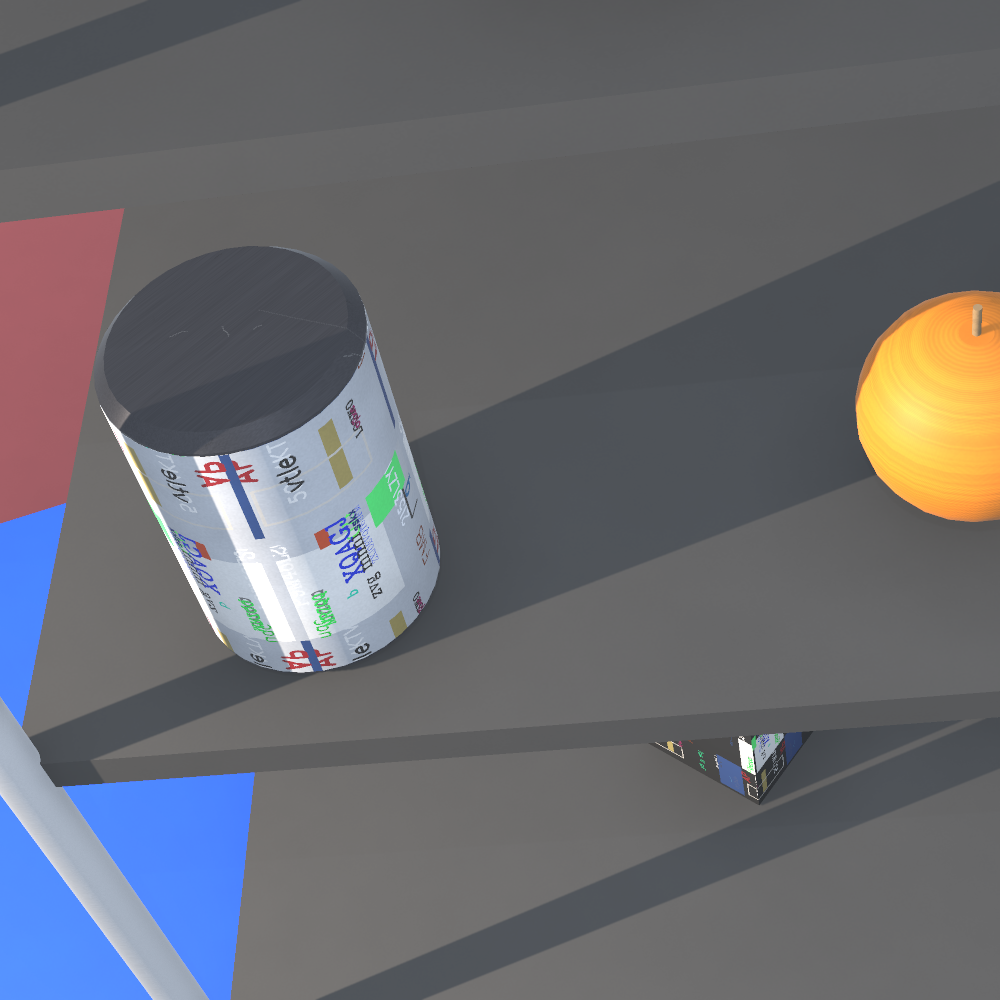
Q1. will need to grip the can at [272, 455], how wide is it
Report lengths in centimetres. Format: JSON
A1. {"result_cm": 7.2}

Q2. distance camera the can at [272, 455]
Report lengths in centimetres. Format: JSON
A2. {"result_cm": 48.5}

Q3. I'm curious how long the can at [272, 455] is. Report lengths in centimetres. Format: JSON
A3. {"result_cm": 12.6}

